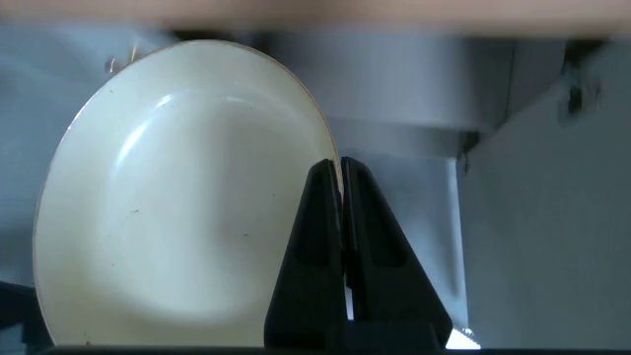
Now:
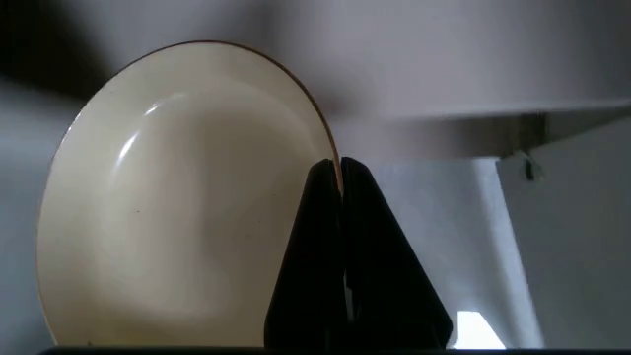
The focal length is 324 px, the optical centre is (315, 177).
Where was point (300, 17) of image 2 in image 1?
[351, 56]
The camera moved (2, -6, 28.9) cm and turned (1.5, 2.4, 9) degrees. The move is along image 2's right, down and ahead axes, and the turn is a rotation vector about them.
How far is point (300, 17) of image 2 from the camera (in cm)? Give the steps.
Same point in image 1: (351, 56)
Lens distortion: small
Corrected for the turn = (351, 56) rotated by (-1.5, -2.4, -9) degrees = (319, 63)
Shift in y = 63 - 17 = 46 px
Pixels from centre = 63 - 177 = -114 px
Depth = (focal length * move down - pixels from centre * move ahead) / shift = (324 * (-6) - (-114) * 28.9) / 46 = (-1944 - (-3294.6)) / 46 = 1350.6 / 46 = 29.4 cm
